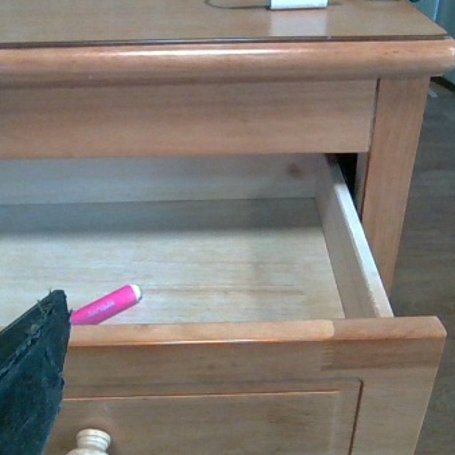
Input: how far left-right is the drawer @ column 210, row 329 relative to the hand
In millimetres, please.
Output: left: 21
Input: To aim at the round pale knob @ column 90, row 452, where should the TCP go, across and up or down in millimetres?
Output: left: 82, then down: 183
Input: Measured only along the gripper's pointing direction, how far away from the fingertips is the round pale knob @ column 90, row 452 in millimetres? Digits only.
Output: 89
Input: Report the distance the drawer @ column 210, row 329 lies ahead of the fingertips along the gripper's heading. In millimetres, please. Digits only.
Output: 112
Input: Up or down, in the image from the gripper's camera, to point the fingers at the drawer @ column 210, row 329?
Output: down
